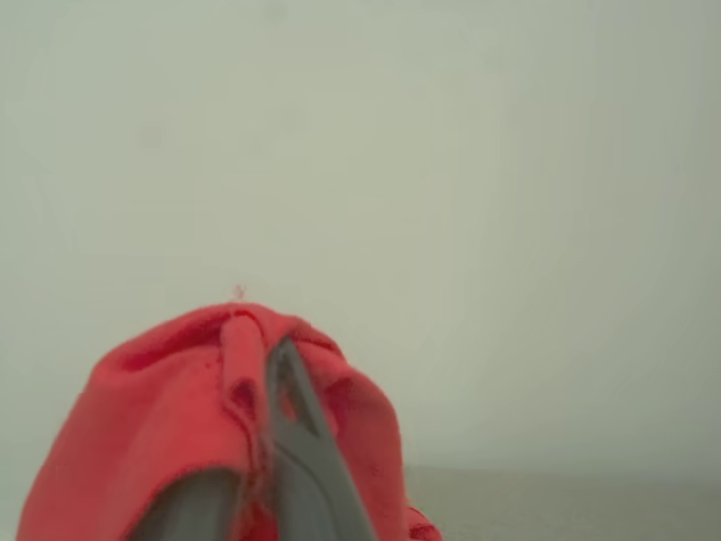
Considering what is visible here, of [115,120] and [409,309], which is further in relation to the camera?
[409,309]

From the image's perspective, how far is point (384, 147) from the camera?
0.651 metres

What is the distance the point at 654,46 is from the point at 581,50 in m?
0.084

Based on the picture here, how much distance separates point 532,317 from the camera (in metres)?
0.740

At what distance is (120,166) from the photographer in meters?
0.598

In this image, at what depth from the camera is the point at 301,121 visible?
626 mm

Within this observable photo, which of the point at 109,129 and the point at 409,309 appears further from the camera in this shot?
the point at 409,309

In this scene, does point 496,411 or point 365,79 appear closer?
point 365,79

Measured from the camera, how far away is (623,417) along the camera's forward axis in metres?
0.804

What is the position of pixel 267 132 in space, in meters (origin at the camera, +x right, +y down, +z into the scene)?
(-0.103, -0.153, 0.622)

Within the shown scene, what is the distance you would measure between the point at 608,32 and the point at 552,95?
8.4cm

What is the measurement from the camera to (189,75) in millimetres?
592

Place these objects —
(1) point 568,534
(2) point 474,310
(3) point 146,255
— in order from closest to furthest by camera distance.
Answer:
(1) point 568,534
(3) point 146,255
(2) point 474,310

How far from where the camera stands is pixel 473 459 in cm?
77.4

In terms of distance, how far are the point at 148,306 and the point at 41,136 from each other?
222 mm

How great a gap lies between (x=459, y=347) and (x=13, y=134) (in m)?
0.589

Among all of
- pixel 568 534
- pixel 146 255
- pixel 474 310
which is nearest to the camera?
pixel 568 534

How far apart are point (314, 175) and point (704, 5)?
1.516 feet

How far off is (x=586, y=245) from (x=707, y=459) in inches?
16.31

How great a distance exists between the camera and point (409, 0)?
24.32 inches

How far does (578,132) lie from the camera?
689 millimetres

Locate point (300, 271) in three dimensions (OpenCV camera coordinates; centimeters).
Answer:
(-7.2, 0.1, 66.6)

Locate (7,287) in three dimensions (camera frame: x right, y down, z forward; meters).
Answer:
(-0.416, 0.016, 0.597)
